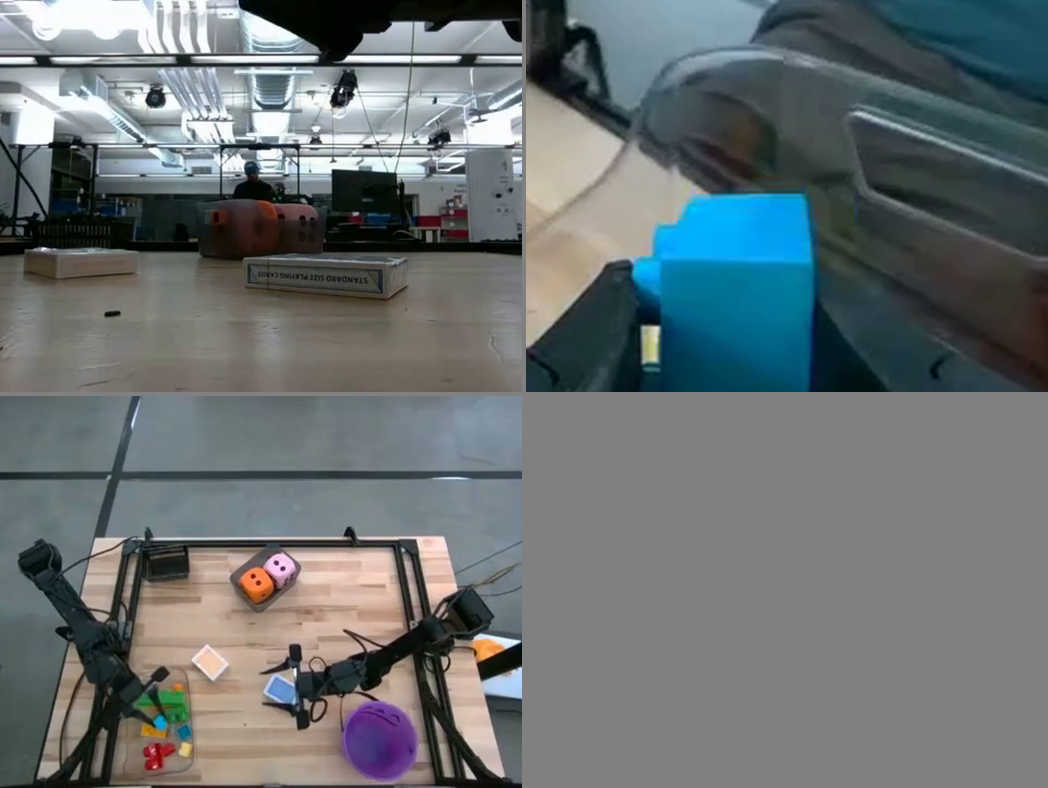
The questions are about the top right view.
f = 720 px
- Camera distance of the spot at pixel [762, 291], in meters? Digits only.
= 0.094
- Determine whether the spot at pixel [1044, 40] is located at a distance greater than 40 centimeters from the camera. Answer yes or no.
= yes
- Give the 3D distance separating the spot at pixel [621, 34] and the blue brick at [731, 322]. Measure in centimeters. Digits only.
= 233.0
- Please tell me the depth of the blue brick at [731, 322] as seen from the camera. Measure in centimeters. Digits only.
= 9.4
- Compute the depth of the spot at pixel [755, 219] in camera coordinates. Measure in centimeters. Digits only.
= 11.0
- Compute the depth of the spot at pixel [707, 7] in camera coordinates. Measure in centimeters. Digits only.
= 253.5
